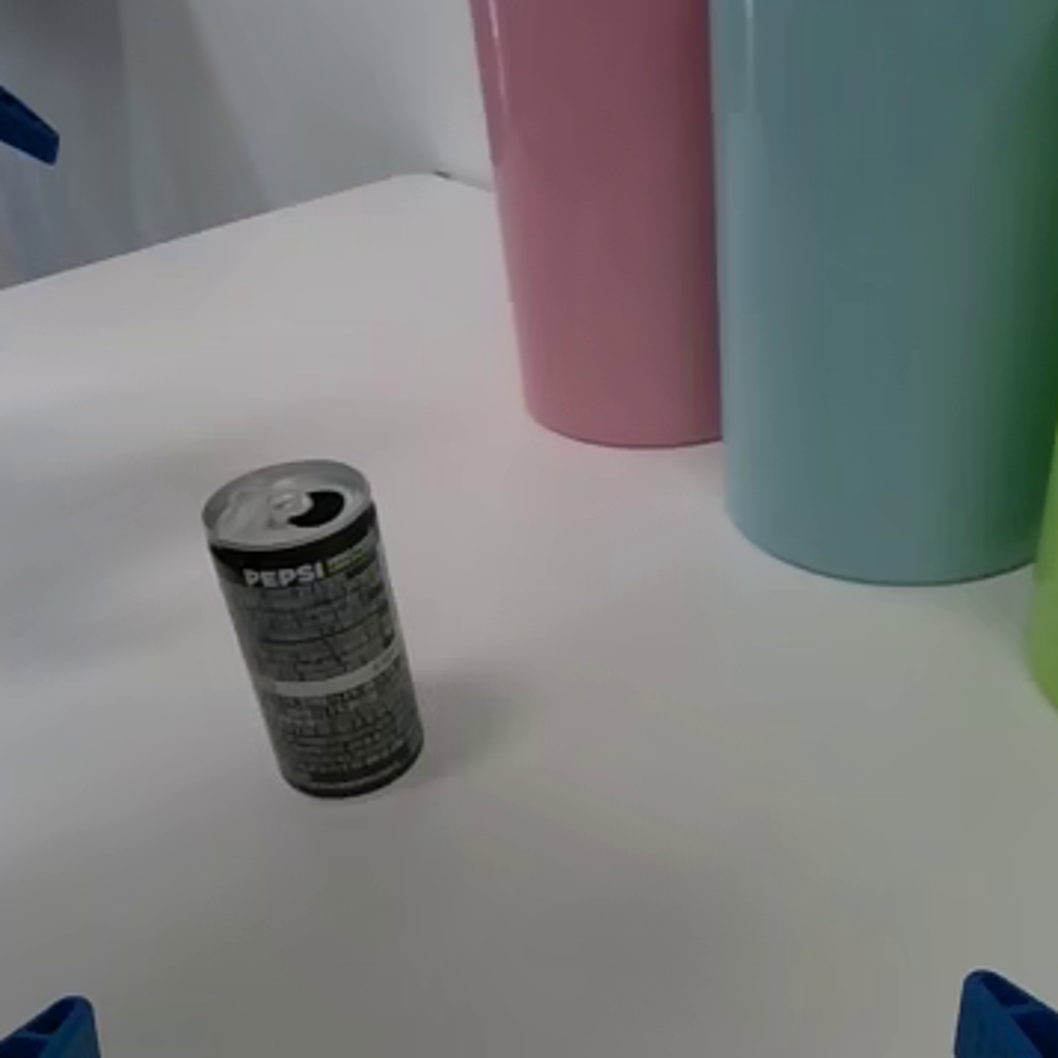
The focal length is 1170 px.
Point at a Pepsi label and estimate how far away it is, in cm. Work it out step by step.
Pixel: (315, 629)
Endpoints: (276, 467), (358, 795)
Apparent size = sqrt((358 - 276)^2 + (795 - 467)^2) = 338 px
Actual size ≈ 11.1 cm
Distance from the camera = focal length * actual size / apparent size = 1170 * 11.1 / 338 = 38.4 cm
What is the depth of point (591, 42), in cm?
46.4
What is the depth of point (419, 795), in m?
0.40
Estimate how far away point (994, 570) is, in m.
0.46
